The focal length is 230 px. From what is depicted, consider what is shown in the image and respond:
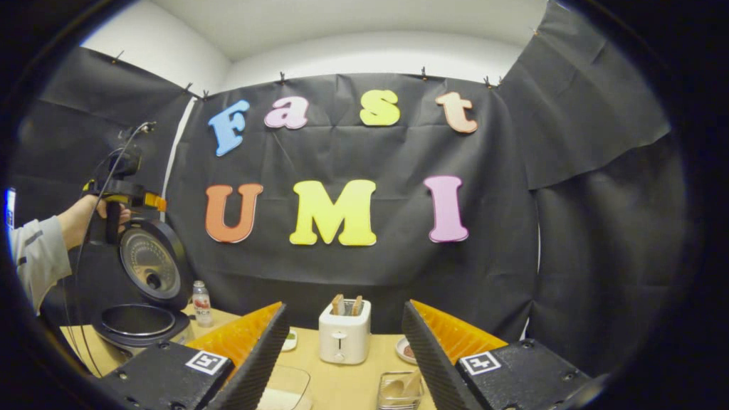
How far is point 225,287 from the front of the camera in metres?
0.854

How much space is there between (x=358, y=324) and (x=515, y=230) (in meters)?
0.799

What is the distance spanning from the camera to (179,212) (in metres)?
0.921

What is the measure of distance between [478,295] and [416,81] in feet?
4.188

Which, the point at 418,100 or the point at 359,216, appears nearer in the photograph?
the point at 359,216

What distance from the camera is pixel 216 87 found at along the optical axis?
1.458 m

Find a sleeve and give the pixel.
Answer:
[39, 258]

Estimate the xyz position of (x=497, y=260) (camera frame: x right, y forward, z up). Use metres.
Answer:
(0.577, 0.832, -0.259)

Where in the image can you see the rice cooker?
[136, 323]

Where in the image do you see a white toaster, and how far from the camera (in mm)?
(345,329), 482 mm

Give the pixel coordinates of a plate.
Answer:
[408, 350]

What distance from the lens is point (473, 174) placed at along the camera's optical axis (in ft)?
3.019

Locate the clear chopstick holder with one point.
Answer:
(394, 404)

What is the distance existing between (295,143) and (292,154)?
2.50 inches

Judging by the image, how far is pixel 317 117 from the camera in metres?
1.047

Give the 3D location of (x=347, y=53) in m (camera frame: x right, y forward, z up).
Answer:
(-0.087, 1.246, 1.204)

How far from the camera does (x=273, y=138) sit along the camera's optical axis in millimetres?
1018

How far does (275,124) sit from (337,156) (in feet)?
1.284

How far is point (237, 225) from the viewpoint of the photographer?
927mm

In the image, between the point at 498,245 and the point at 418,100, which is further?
the point at 418,100

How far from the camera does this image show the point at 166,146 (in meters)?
0.968

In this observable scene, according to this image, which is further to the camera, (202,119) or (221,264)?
(202,119)

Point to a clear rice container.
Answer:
(284,399)
